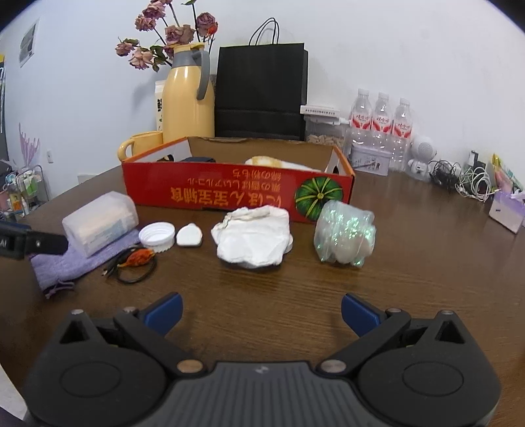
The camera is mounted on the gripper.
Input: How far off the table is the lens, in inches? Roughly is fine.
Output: 6 in.
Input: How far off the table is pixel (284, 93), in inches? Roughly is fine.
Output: 7 in.
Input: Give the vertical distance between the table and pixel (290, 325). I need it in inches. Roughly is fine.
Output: 0 in.
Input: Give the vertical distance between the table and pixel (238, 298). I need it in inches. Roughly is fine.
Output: 0 in.
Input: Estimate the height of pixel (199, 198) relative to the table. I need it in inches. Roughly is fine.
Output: 1 in.
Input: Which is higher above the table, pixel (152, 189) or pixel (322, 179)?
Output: Pixel (322, 179).
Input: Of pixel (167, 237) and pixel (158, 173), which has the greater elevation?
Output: Pixel (158, 173).
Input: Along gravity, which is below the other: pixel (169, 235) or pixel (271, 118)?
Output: Pixel (169, 235).
